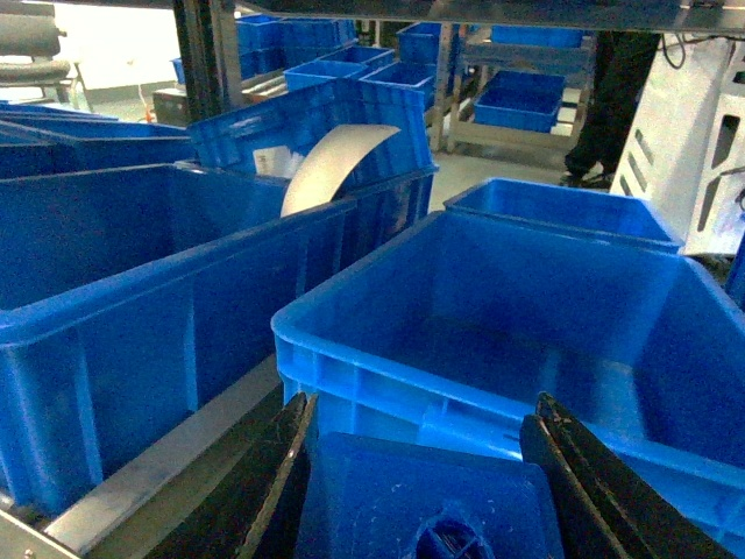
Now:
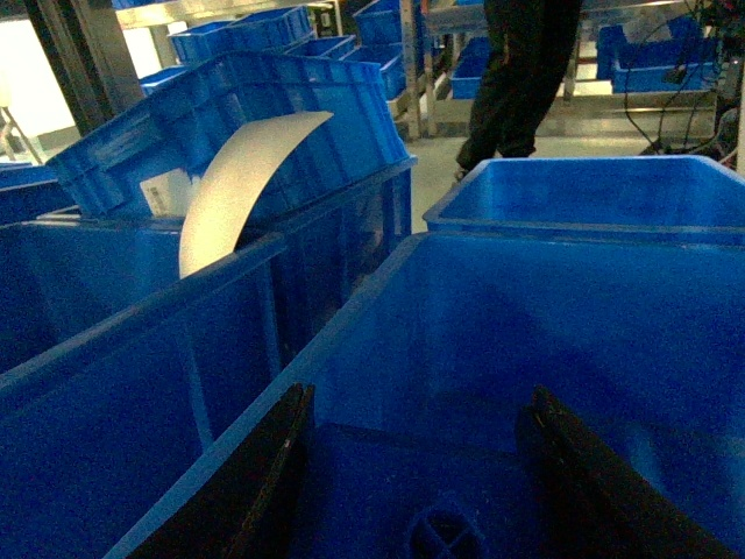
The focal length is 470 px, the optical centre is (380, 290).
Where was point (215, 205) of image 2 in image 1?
[318, 173]
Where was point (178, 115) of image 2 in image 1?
[294, 111]
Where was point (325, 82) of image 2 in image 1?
[387, 102]
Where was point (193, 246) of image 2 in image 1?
[296, 197]
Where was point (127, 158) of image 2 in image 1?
[250, 133]
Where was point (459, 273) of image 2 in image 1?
[462, 239]
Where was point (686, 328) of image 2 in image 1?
[590, 289]
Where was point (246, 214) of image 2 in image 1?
[338, 183]
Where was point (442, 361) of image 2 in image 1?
[442, 296]
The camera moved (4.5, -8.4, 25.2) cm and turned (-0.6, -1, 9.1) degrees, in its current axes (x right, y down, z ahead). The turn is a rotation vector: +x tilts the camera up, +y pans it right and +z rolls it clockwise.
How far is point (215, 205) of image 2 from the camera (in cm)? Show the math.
Match in image 1: (318, 173)
Lens distortion: small
Without the rotation = (318, 173) rotated by (0.6, 1, -9.1) degrees = (308, 179)
Parallax in x = 308 - 215 = 93 px
Pixels from centre = 308 - 380 = -72 px
Depth = (focal length * move right - pixels from centre * move ahead) / parallax = (470 * 4.5 - (-72) * 25.2) / 93 = (2115 - (-1814.4)) / 93 = 3929.4 / 93 = 42.3 cm
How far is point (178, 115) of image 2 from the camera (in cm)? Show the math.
Match in image 1: (294, 111)
Lens distortion: small
Without the rotation = (294, 111) rotated by (0.6, 1, -9.1) degrees = (275, 121)
Parallax in x = 275 - 178 = 97 px
Pixels from centre = 275 - 380 = -105 px
Depth = (focal length * move right - pixels from centre * move ahead) / parallax = (470 * 4.5 - (-105) * 25.2) / 97 = (2115 - (-2646)) / 97 = 4761 / 97 = 49.1 cm
